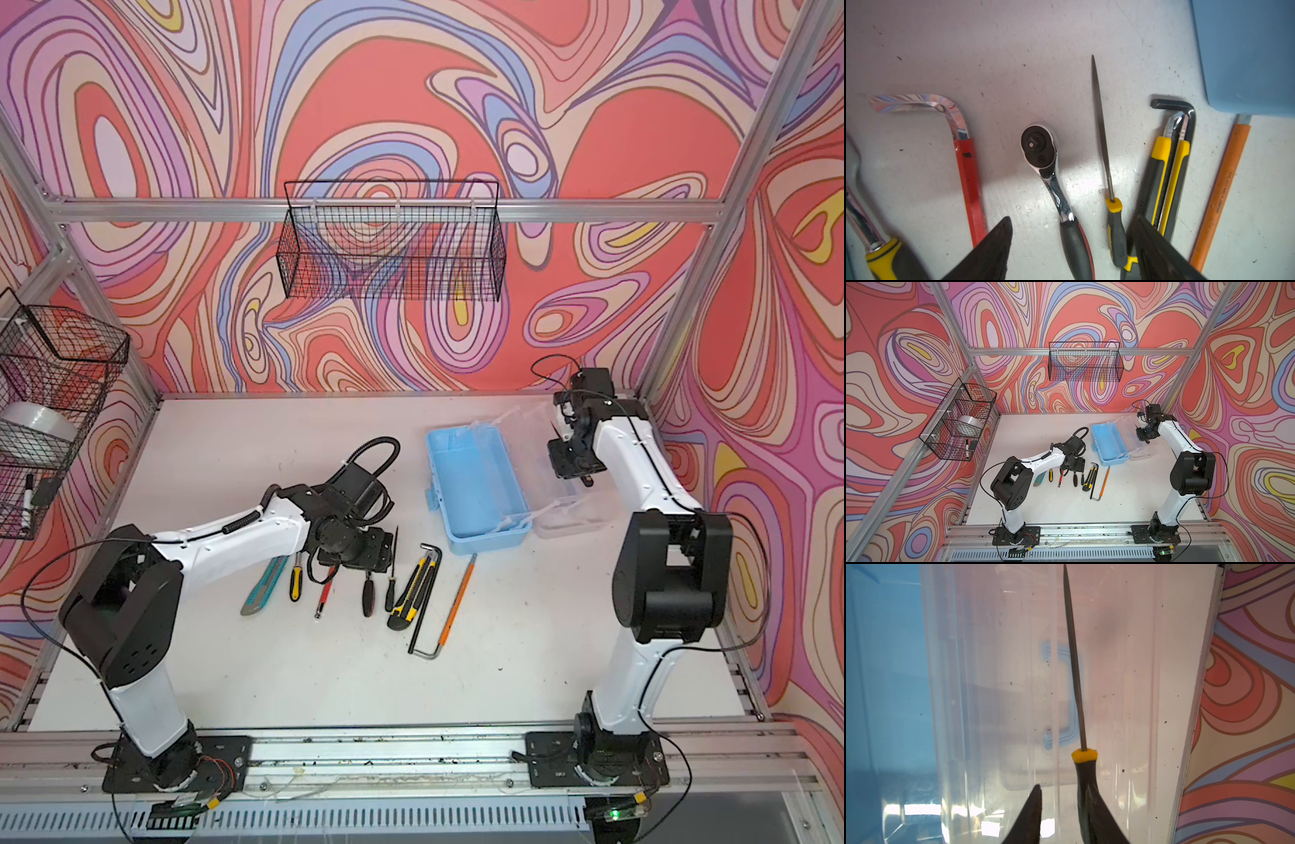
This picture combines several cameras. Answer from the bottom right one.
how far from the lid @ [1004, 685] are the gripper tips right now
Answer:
The lid @ [1004, 685] is 15.2 cm away.
